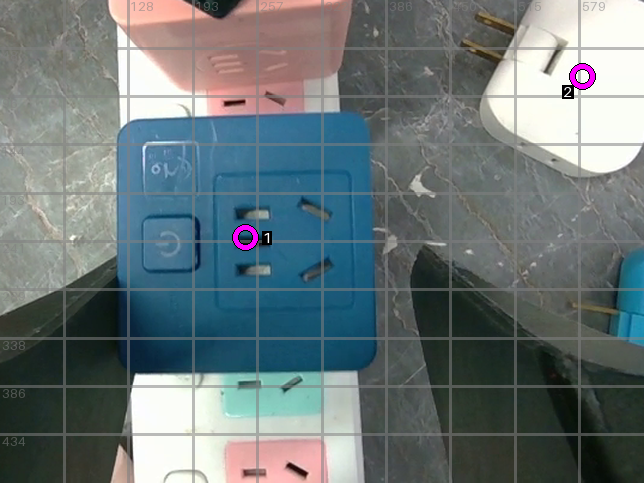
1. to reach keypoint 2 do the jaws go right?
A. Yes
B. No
A
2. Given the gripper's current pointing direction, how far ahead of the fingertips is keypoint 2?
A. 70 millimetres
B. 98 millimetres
A
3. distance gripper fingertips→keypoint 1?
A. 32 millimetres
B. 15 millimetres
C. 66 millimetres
A
